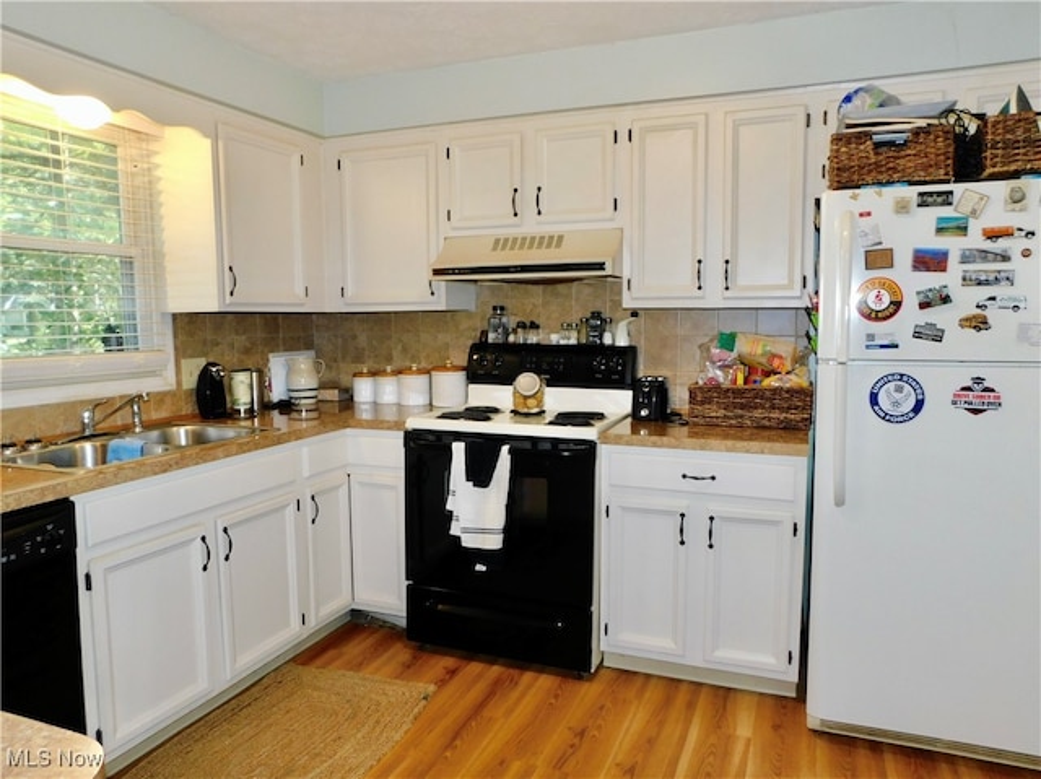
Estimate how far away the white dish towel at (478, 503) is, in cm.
267.4
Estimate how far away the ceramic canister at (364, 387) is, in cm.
343.8
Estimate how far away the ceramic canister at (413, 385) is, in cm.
337.3
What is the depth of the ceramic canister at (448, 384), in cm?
335.0
